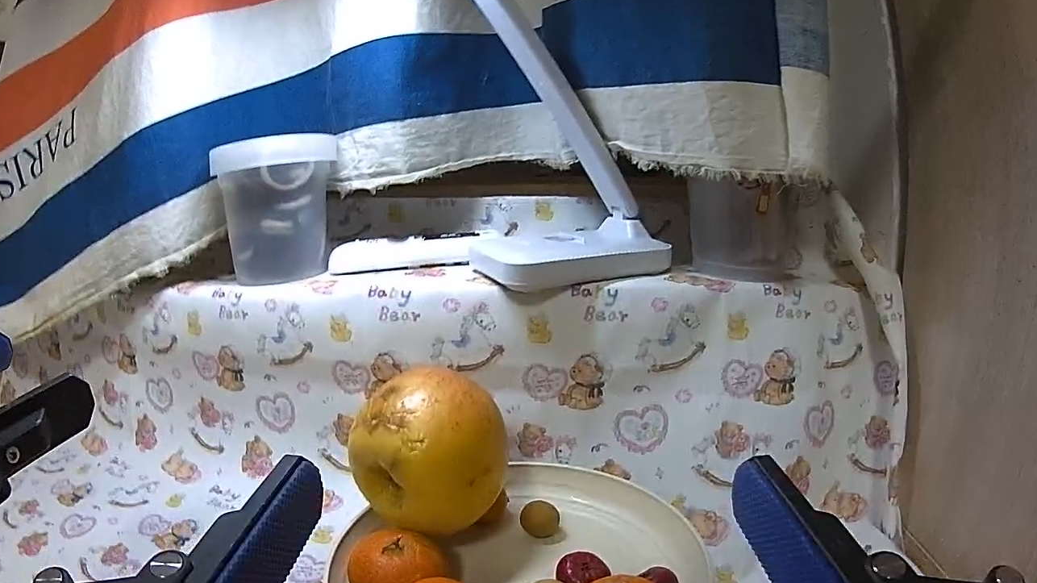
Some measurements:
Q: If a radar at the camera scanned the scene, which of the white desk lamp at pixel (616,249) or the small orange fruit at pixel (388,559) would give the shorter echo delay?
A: The small orange fruit
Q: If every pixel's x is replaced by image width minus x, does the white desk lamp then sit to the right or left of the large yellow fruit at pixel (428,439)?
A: Left
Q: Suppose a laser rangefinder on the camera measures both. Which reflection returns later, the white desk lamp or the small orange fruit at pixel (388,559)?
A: The white desk lamp
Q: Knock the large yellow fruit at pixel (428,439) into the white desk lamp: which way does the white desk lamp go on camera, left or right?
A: Right
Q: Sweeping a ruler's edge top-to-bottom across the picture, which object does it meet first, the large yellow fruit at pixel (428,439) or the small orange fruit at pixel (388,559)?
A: The large yellow fruit
